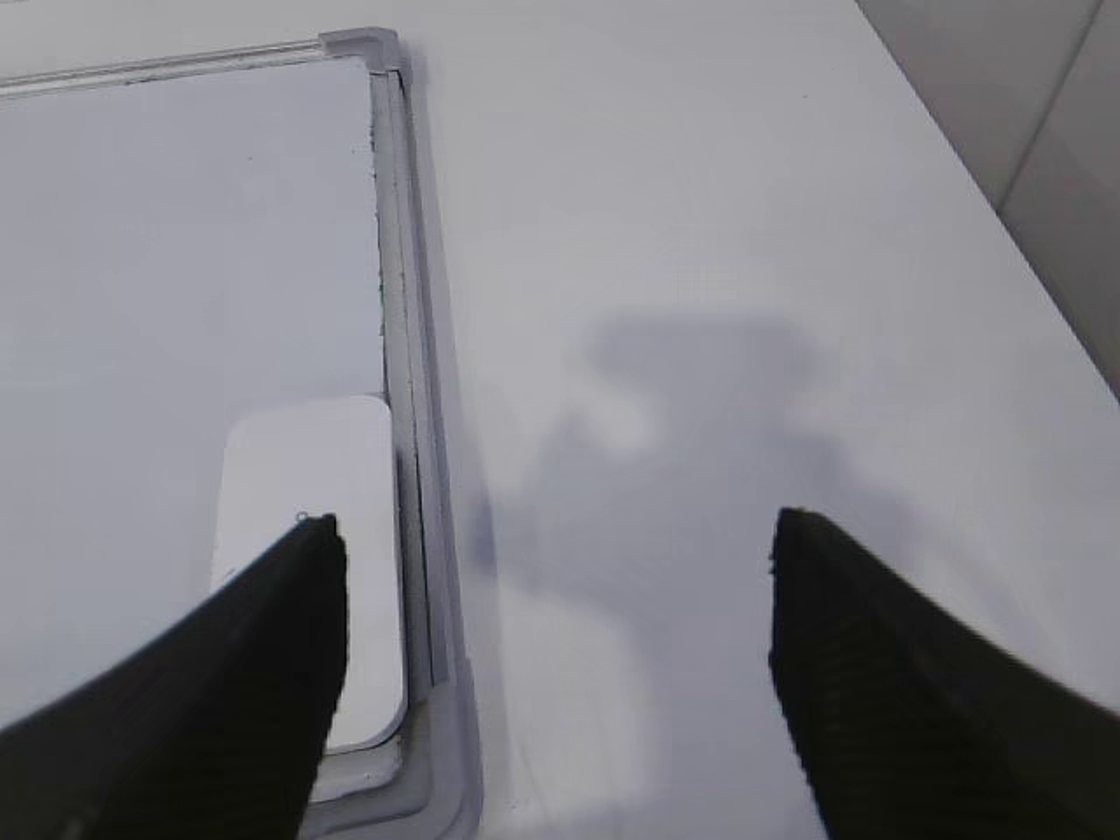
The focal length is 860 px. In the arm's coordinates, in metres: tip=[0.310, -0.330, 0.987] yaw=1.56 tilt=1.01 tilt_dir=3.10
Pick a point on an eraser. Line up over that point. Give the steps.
Eraser: at (361, 482)
Where the gripper would land: (521, 791)
Offset right in the image ≈ -0.058 m
Offset up in the image ≈ 0.096 m
Image right, in the arm's axes = (cos(yaw), sin(yaw)) = (cos(1.56), sin(1.56)) = (0.011, 1.000)
Image up, in the arm's axes = (-sin(yaw), cos(yaw)) = (-1.000, 0.011)
Move = offset right × image right + offset up × image up = -0.058 × (0.011, 1.000) + 0.096 × (-1.000, 0.011) = (-0.097, -0.057) m
New position = tip + move = (0.310, -0.330) + (-0.097, -0.057) = (0.213, -0.387) m
Distance to move = √((-0.097)² + (-0.057)²) = 0.113 m
Lined up already (within 0.02 m)? 0.113 ≥ 0.02, so no
